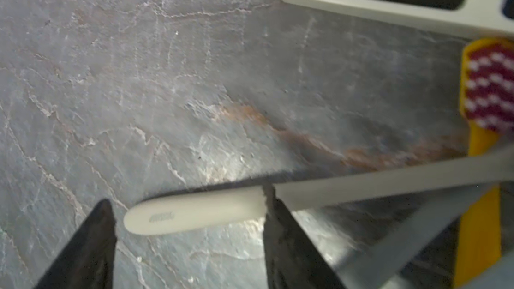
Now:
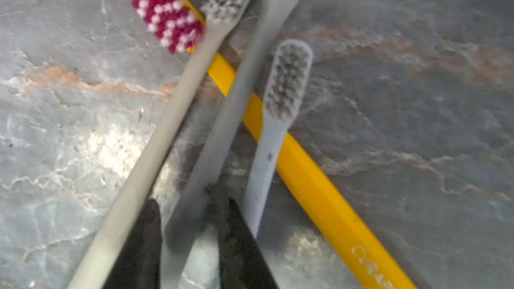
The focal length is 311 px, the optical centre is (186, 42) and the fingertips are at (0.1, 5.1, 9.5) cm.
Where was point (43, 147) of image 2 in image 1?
[224, 168]
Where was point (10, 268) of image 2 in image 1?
[177, 258]
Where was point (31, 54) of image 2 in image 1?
[230, 91]
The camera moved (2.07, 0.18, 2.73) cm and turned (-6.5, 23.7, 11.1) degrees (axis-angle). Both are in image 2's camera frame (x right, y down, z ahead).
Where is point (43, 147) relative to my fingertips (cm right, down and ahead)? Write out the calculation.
In image 1: (224, 168)
Lens distortion: small
With the camera's turn undone = (224, 168) rotated by (6.5, -23.7, -11.1) degrees = (115, 134)
Shift in x = 115 - 43 = 72 px
Pixels from centre = 115 - 186 = -71 px
Depth = (focal length * move right - pixels from centre * move ahead) / shift = (311 * 2.07 - (-71) * 2.73) / 72 = (643.77 - (-193.83)) / 72 = 837.6 / 72 = 11.6 cm
Right of the camera ~ -5.4 cm
Down from the camera ~ 3.7 cm
From the fingertips = (right, down, depth) - fingertips = (-5.4, 3.7, 11.6) - (0.1, 5.1, 9.5) = (-5.5, -1.4, 2.1) cm
If I closed now, would that point be between the fingertips? no
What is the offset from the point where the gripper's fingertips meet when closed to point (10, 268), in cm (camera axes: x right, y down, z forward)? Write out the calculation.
In image 1: (177, 258)
Lens distortion: small
With the camera's turn undone = (177, 258) rotated by (6.5, -23.7, -11.1) degrees = (86, 232)
Shift in x = 86 - 10 = 76 px
Pixels from centre = 86 - 186 = -100 px
Depth = (focal length * move right - pixels from centre * move ahead) / shift = (311 * 2.07 - (-100) * 2.73) / 76 = (643.77 - (-273)) / 76 = 916.77 / 76 = 12.1 cm
Right of the camera ~ -6.9 cm
Down from the camera ~ 8.2 cm
From the fingertips = (right, down, depth) - fingertips = (-6.9, 8.2, 12.1) - (0.1, 5.1, 9.5) = (-7.0, 3.1, 2.6) cm
If I closed now, would that point be between the fingertips? no
